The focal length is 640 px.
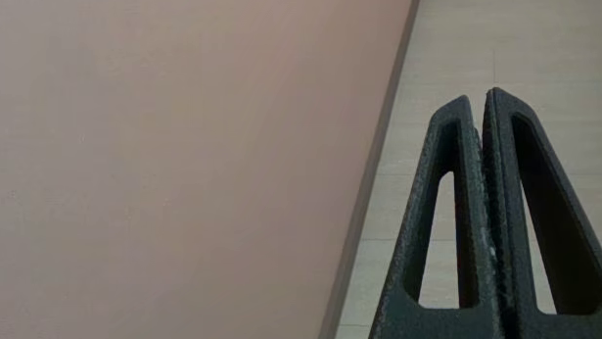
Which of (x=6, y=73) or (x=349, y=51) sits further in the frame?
(x=349, y=51)

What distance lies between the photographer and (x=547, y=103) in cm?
146.6

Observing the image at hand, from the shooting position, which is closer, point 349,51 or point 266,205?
point 266,205

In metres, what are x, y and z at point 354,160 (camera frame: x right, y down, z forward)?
(0.108, -0.018, 1.211)

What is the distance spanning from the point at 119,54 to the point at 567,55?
1.467 meters

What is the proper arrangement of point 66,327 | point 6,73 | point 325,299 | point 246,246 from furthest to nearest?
point 325,299
point 246,246
point 66,327
point 6,73

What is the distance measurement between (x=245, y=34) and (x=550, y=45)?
1.282m

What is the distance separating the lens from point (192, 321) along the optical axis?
601mm

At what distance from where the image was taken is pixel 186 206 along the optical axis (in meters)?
0.589

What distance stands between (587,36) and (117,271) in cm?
163.1

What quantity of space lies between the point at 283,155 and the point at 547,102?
0.897 meters

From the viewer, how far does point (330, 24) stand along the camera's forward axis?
1.053 meters

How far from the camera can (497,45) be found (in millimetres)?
1772

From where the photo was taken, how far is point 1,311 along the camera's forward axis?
38.9cm

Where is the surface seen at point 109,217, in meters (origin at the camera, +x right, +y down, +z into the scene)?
(-0.130, 0.033, 0.484)

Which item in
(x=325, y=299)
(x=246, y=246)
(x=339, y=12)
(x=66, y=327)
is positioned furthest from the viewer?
(x=339, y=12)

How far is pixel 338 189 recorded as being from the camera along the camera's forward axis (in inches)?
42.63

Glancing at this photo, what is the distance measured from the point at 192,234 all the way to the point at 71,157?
0.177 meters

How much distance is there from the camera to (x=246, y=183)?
0.718 metres

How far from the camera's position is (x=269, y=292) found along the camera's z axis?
781mm

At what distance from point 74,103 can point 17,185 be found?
2.82 inches

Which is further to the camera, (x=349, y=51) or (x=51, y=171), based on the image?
(x=349, y=51)

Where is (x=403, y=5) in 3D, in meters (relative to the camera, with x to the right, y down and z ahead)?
(0.301, -0.473, 1.807)
